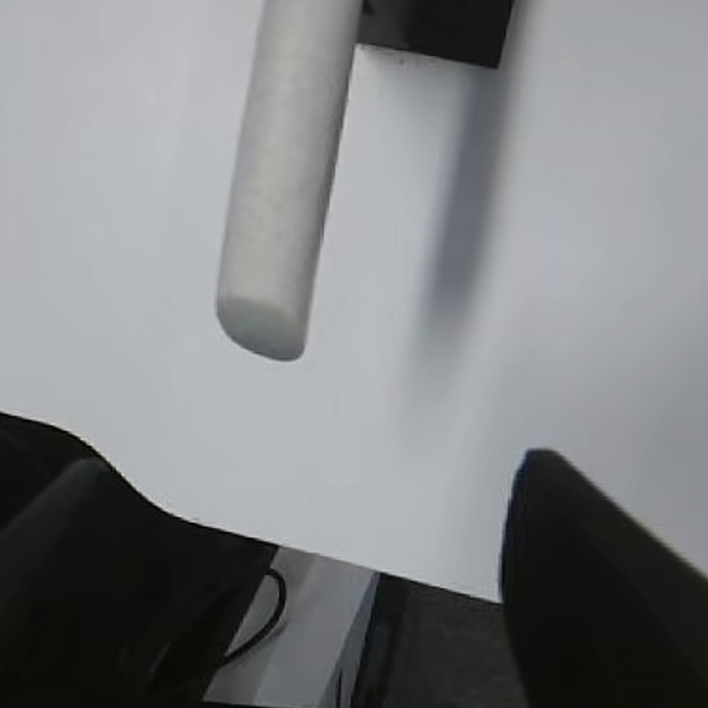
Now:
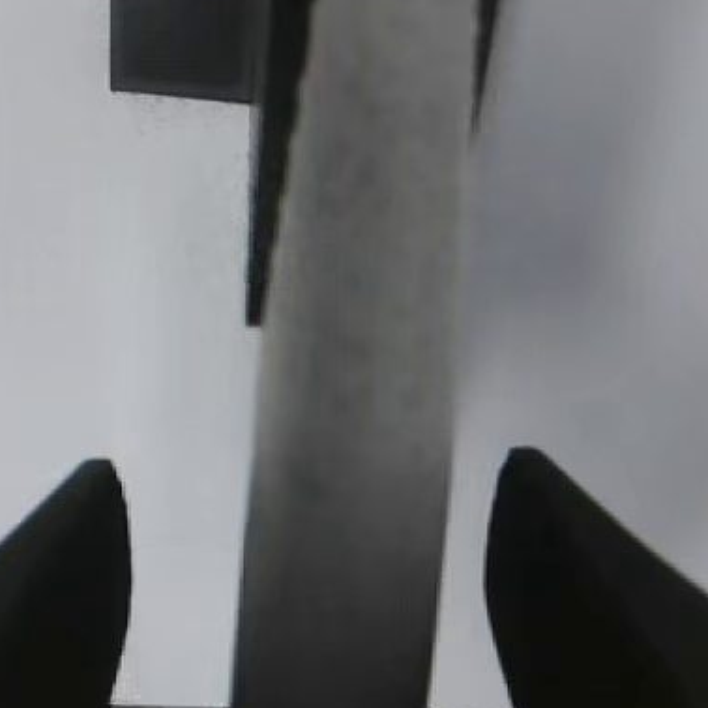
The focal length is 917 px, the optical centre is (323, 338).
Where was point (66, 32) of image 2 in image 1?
out of view
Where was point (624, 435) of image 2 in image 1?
[613, 338]
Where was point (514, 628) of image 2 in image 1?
on the gripper
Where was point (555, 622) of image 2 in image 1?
on the gripper
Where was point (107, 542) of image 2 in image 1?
on the gripper
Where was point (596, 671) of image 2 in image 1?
on the gripper
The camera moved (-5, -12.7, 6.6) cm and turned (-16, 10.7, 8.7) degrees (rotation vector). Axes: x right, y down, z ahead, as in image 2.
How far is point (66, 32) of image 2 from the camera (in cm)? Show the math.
Same point in image 1: out of view, so can't triangulate
Depth by eye ~ 19.3 cm
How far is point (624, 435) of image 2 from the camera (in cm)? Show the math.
Same point in image 1: (613, 338)
Lens distortion: small
With the camera's turn undone = (613, 338) rotated by (16, -10.7, -8.7) degrees = (419, 49)
Parallax in y = 49 - 435 = -386 px
Pixels from centre = 49 - 338 = -289 px
Depth = (focal length * move down - pixels from centre * move ahead) / parallax = (917 * (-12.7) - (-289) * 6.6) / (-386) = (-11645.9 - (-1907.4)) / (-386) = -9738.5 / (-386) = 25.2 cm
